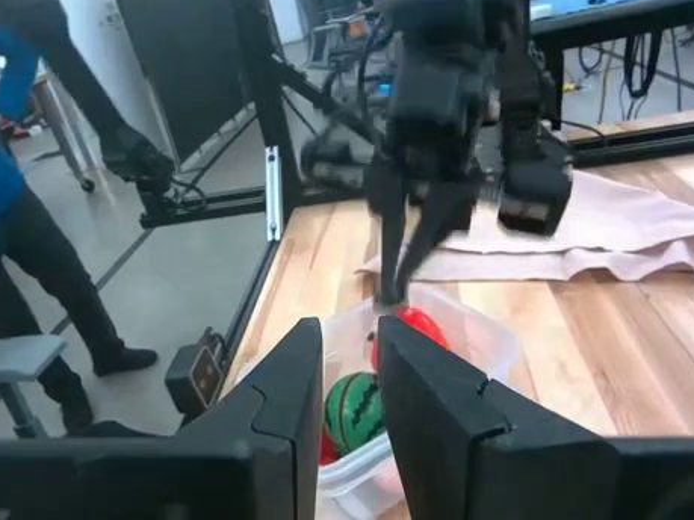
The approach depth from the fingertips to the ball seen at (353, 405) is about 0.19 meters.
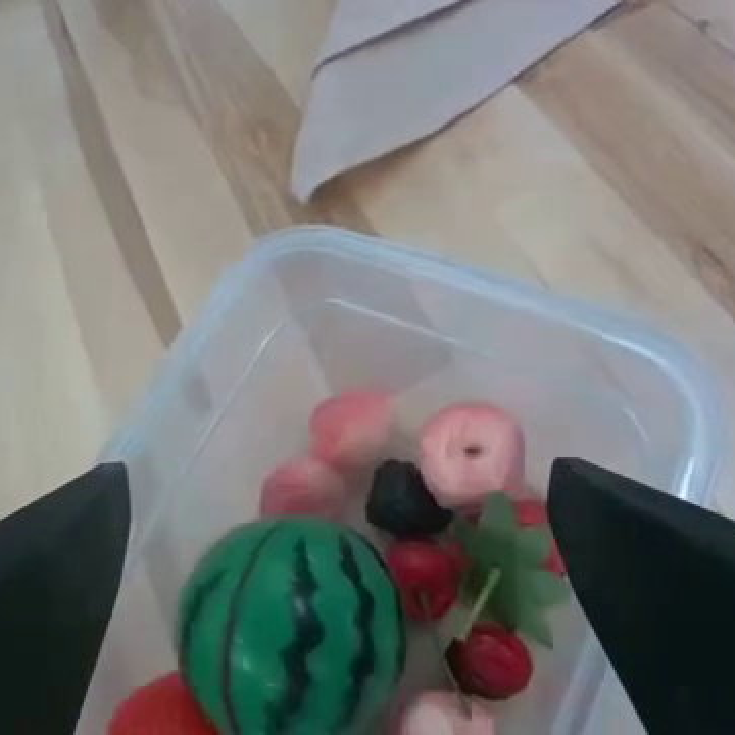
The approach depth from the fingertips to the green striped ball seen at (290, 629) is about 0.02 meters.
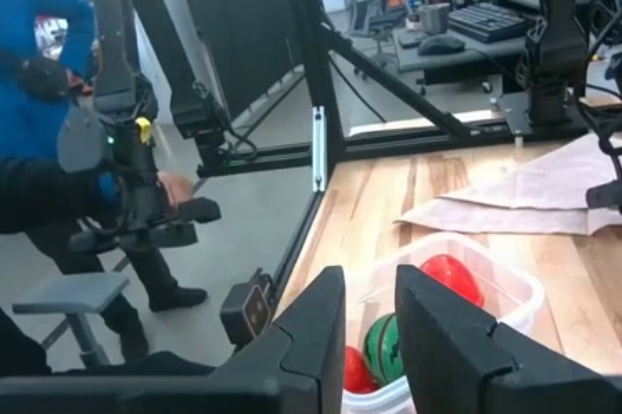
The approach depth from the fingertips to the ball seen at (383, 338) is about 0.20 meters.
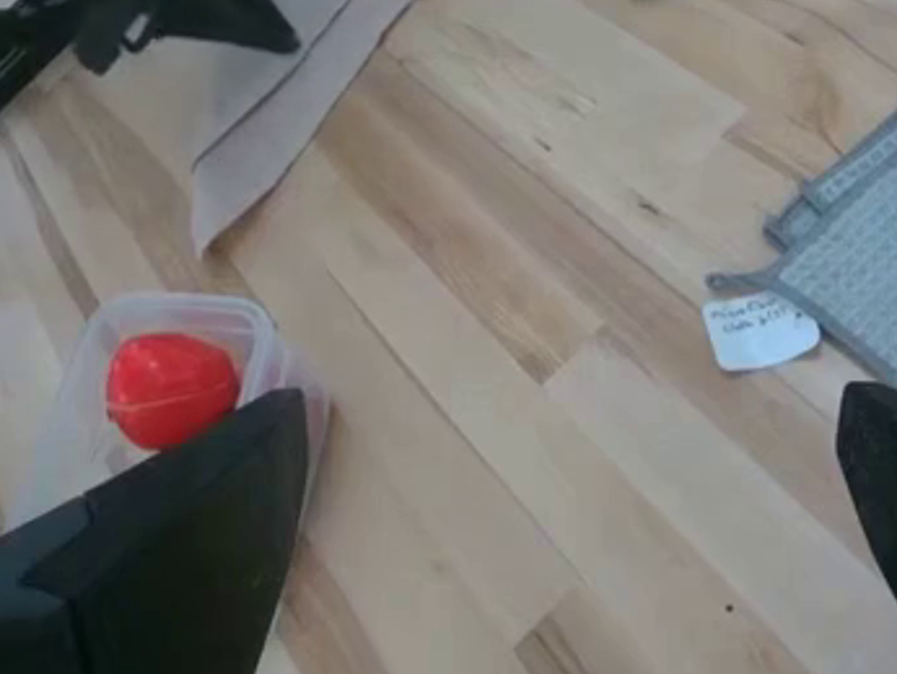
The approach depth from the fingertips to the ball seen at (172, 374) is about 0.27 meters.
